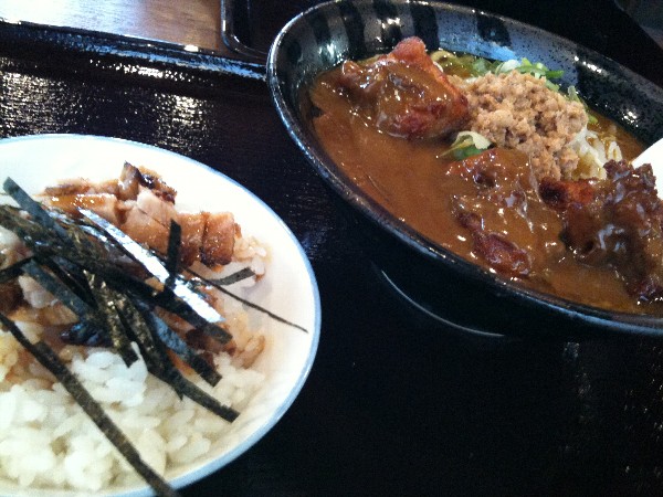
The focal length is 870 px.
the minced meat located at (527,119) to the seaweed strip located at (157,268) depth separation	8.4 cm
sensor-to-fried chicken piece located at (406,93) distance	36.9 cm
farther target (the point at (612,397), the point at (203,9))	the point at (203,9)
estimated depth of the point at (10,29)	41.2 cm
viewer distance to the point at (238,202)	35.1 cm
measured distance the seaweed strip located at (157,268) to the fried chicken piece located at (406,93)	13.7 cm
